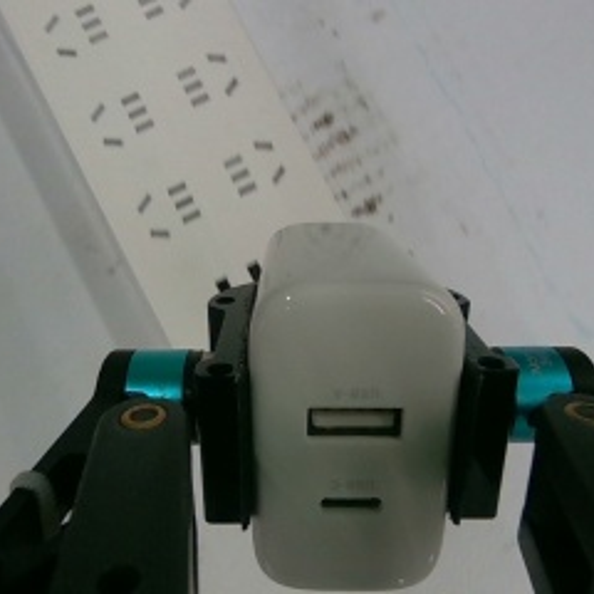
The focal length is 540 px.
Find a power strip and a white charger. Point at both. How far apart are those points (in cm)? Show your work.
Power strip: pixel (147, 73), depth ≈ 21.8 cm
White charger: pixel (360, 335), depth ≈ 7.4 cm
Gap across the image ≈ 11.5 cm
Depth gap = 21.8 − 7.4 = 14.4 cm
Straight-line distance = √(gap across the image² + depth gap²) = √(11.5² + 14.4²) = 18.4 cm
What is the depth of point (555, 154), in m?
0.261
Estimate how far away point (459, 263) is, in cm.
25.2
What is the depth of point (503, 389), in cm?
7.7
